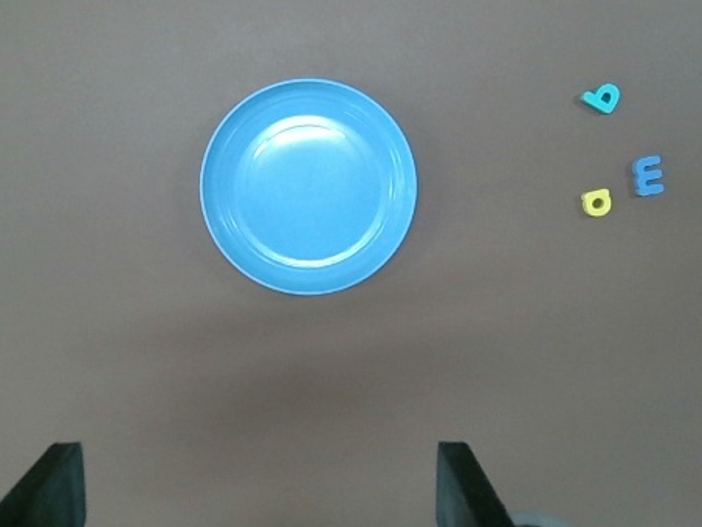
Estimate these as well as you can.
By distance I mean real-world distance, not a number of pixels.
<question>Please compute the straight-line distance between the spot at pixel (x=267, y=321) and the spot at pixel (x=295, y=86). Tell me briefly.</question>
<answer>Just about 0.225 m.</answer>
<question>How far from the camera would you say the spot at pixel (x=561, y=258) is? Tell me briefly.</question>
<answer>Roughly 0.601 m from the viewpoint.</answer>
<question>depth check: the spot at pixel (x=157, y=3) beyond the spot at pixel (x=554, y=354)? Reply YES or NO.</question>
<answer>NO</answer>
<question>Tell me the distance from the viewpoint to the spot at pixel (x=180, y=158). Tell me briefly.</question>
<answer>0.551 m.</answer>
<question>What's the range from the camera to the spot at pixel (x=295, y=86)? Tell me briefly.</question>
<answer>Close to 0.528 m.</answer>
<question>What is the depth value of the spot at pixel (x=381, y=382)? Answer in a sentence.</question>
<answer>That's 0.606 m.</answer>
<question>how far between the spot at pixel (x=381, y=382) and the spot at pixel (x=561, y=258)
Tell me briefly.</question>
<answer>About 0.213 m, straight-line.</answer>
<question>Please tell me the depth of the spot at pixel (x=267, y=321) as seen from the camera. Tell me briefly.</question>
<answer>0.585 m.</answer>
